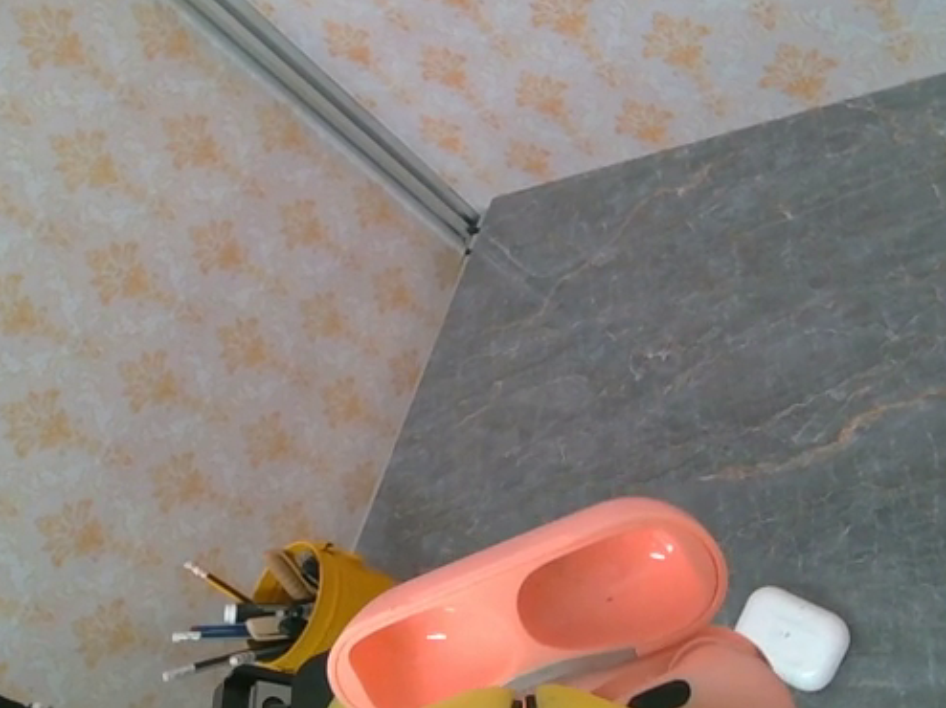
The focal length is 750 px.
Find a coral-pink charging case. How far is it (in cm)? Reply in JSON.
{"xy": [623, 576], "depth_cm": 10.7}
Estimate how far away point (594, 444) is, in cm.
58.3
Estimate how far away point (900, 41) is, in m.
0.511
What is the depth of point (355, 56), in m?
0.709
